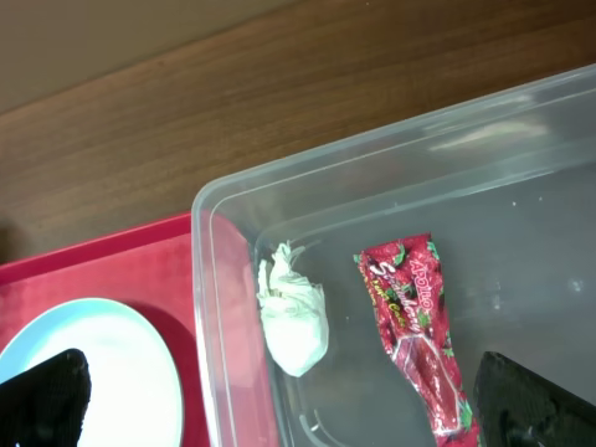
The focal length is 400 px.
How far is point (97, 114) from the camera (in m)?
0.442
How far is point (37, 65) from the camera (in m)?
0.438
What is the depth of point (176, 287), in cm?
33.5
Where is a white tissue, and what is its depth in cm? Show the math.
Location: (289, 297)
Opposite edges: (281, 243), (304, 373)
Size in the image = √((304 - 281)² + (373 - 243)²) = 132 px
Physical size ≈ 9.1 cm
Depth = focal length · physical size / size in the image = 400 · 9.1 / 132 = 27.6 cm
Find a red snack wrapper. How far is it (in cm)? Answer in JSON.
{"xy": [397, 265], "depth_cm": 28.2}
